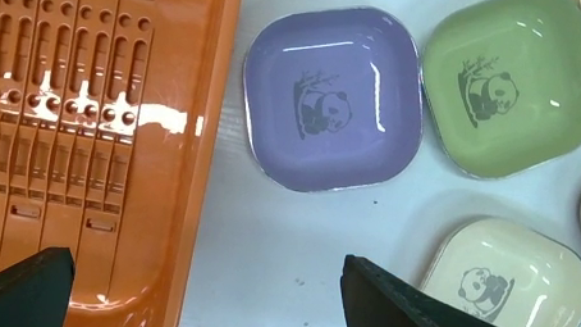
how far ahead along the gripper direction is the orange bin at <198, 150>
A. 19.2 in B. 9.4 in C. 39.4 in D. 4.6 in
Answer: D
